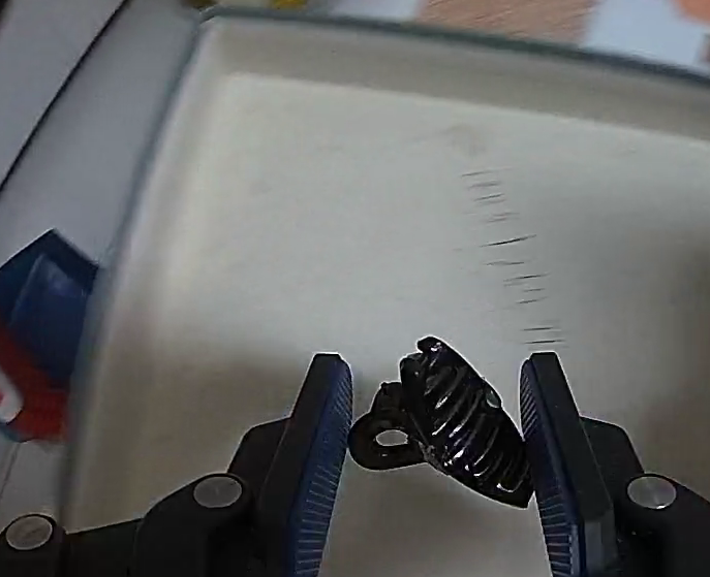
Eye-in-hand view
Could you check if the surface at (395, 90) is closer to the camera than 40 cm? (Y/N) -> Y
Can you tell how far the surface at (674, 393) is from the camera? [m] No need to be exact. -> 0.18 m
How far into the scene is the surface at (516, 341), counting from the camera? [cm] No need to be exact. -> 19 cm
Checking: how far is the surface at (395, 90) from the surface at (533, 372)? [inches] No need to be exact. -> 5 in
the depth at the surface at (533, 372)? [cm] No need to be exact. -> 11 cm
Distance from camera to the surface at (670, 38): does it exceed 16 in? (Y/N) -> N
